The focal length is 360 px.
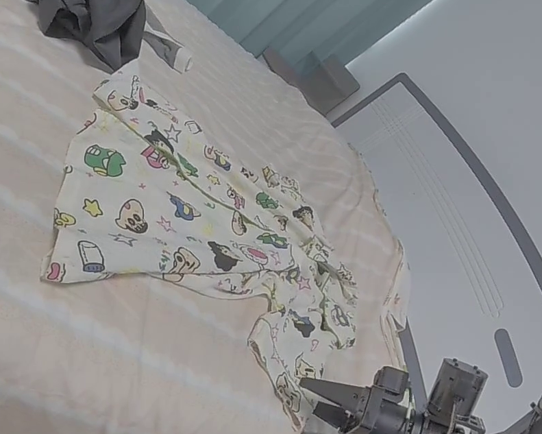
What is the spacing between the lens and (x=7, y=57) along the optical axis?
1.106ft

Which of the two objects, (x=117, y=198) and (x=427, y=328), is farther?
(x=427, y=328)

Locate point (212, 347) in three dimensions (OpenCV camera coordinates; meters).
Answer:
(-0.059, 0.141, 0.370)

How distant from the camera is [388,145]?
1531 mm

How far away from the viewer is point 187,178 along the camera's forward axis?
1.598 feet

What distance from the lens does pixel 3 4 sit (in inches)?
15.10

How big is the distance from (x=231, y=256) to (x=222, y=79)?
648 mm

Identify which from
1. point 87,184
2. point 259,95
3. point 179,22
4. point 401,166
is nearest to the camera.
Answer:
point 87,184

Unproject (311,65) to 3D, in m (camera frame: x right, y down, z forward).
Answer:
(0.251, -0.810, 1.961)

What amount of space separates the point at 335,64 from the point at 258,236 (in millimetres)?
1634

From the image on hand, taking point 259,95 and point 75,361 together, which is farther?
point 259,95

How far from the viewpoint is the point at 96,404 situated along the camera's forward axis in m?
0.241

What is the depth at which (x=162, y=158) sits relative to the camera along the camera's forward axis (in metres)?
0.452

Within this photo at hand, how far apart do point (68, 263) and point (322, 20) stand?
6.297ft

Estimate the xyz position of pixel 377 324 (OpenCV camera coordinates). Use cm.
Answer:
(27.3, 25.3, 88.8)

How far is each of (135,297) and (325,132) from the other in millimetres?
983

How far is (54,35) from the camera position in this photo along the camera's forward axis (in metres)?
0.443

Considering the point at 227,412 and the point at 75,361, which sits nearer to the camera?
the point at 75,361

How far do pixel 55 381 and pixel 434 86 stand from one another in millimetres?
1732

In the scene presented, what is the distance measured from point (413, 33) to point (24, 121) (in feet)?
6.503

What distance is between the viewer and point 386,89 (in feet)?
5.604

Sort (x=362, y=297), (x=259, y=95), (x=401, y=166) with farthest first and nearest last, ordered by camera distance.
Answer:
(x=401, y=166) > (x=259, y=95) > (x=362, y=297)

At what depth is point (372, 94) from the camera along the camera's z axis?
1745 mm
